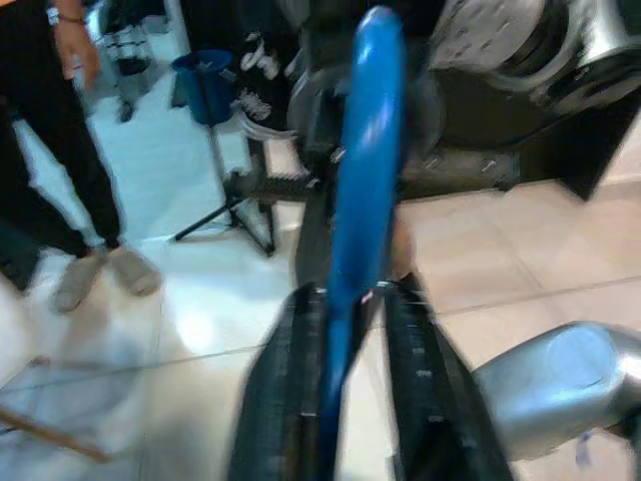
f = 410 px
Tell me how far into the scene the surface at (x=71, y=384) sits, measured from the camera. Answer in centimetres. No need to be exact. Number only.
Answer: 97
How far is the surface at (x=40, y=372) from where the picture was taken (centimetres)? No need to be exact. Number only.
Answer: 99
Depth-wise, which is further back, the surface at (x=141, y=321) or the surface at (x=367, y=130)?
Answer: surface at (x=141, y=321)
